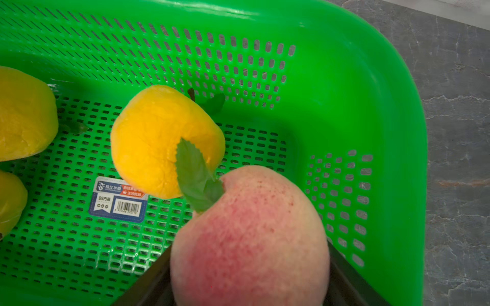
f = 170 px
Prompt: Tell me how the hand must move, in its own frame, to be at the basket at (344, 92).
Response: Right 56 millimeters, up 70 millimeters and forward 44 millimeters.

